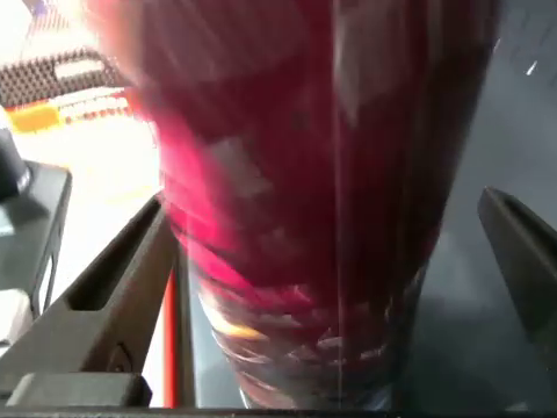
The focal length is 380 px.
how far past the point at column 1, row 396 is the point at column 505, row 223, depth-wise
1.4 inches.
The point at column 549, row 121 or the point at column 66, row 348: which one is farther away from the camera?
The point at column 549, row 121.
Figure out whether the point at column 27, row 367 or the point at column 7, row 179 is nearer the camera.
The point at column 27, row 367.
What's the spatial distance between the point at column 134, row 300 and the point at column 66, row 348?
0.7 inches.
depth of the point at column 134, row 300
3.4 inches.
